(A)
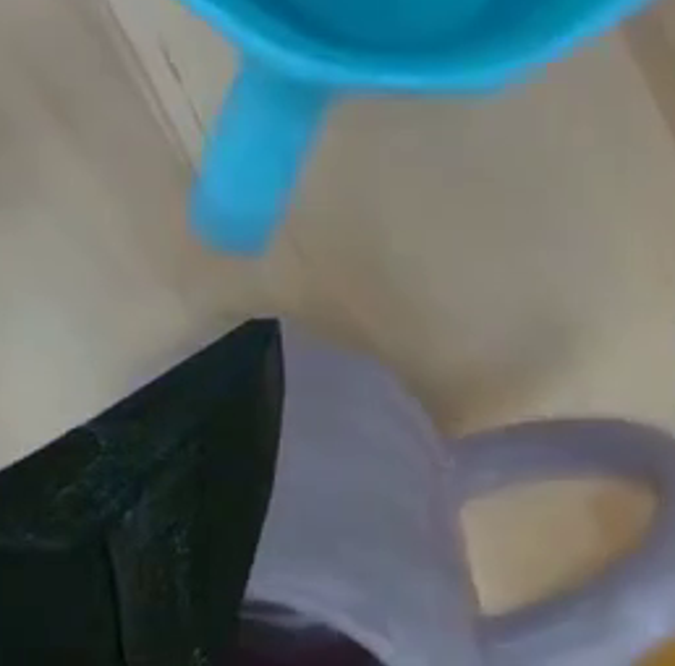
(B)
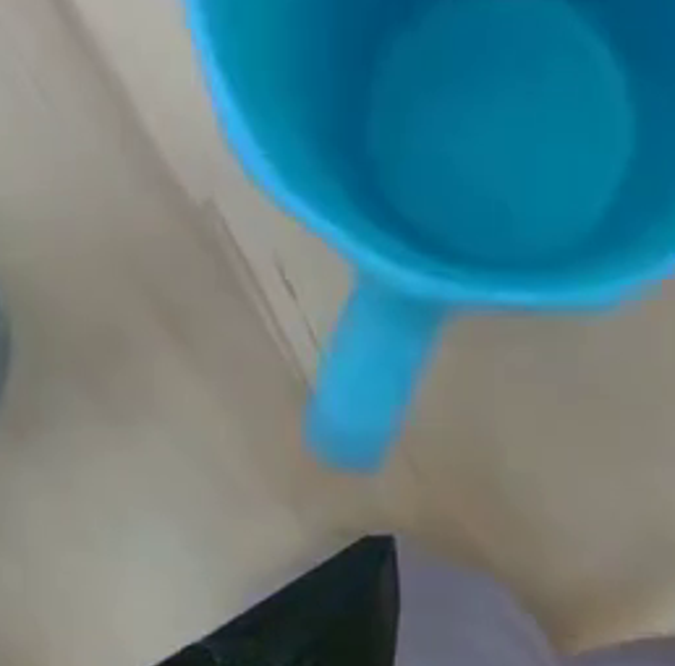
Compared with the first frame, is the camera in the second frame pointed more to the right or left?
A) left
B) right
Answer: A)
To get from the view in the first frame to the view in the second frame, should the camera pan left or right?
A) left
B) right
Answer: A)
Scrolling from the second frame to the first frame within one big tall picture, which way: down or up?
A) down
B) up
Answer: A)
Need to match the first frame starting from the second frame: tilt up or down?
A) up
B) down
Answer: B)
